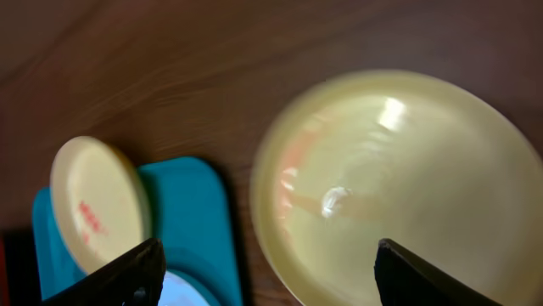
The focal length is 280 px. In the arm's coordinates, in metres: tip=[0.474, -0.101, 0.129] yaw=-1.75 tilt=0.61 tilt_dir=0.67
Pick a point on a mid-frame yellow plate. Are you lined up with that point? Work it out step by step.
Mid-frame yellow plate: at (394, 161)
Spot straight below the gripper: (349, 193)
Offset right in the picture ≈ 0.031 m
Offset up in the picture ≈ 0.026 m
Picture right, in the arm's axes = (cos(yaw), sin(yaw)) = (cos(-1.75), sin(-1.75)) = (-0.178, -0.984)
Picture up, in the arm's axes = (-sin(yaw), cos(yaw)) = (0.984, -0.178)
Move = offset right × picture right + offset up × picture up = 0.031 × (-0.178, -0.984) + 0.026 × (0.984, -0.178) = (0.020, -0.035) m
New position = tip + move = (0.474, -0.101) + (0.020, -0.035) = (0.494, -0.136) m
Distance to move = √(0.020² + (-0.035)²) = 0.040 m
Lined up (within 0.02 m)? 0.040 ≥ 0.02, so no
